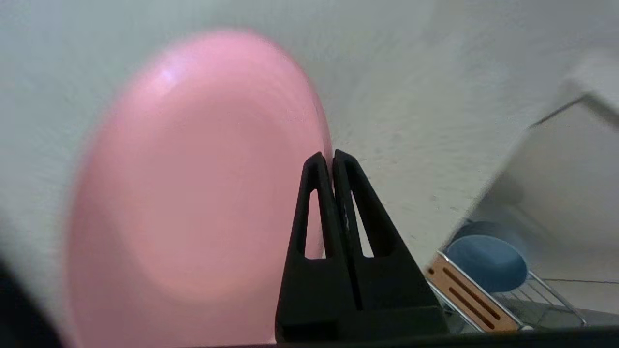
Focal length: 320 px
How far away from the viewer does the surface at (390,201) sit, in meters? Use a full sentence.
The z-distance from the camera to the surface at (390,201) is 0.235 m.
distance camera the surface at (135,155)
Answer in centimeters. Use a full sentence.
From the viewpoint of this photo, the surface at (135,155) is 22.8 cm away.
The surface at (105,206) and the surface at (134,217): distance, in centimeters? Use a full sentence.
The actual distance between the surface at (105,206) and the surface at (134,217) is close to 2.2 cm.
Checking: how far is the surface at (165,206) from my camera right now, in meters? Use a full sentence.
The distance from the camera to the surface at (165,206) is 0.220 m.
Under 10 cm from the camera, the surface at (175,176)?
no
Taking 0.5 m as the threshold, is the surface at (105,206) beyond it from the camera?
no
